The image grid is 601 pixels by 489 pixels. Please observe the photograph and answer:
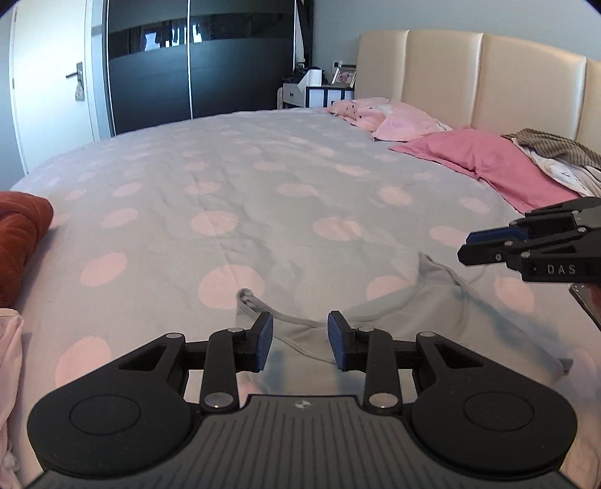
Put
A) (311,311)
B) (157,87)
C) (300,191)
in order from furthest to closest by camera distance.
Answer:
(157,87) → (300,191) → (311,311)

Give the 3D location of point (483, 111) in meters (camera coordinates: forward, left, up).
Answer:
(0.867, -0.741, 0.564)

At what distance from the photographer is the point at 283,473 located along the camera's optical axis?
0.039 meters

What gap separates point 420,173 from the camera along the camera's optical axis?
63.5 centimetres

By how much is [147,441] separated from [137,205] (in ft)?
1.710

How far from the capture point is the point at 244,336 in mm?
102

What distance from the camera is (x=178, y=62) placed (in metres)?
1.753

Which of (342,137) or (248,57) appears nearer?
(342,137)

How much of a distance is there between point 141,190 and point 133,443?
58.8cm

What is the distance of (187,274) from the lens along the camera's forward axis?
1.016 feet

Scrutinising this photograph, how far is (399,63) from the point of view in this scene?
119.7 centimetres

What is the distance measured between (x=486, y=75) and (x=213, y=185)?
1110 millimetres

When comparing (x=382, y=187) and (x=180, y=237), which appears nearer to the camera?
(x=180, y=237)

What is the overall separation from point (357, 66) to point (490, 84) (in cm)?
98.1

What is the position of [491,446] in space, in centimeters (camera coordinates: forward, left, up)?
(3.6, -3.9, -4.0)

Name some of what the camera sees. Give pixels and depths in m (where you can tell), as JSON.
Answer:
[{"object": "cream headboard", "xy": [470, 75], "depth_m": 0.853}, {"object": "dotted bedspread", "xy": [233, 181], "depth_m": 0.550}, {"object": "light grey garment", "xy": [379, 316]}]

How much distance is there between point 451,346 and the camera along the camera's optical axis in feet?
0.268

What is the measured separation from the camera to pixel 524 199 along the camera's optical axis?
51.6cm
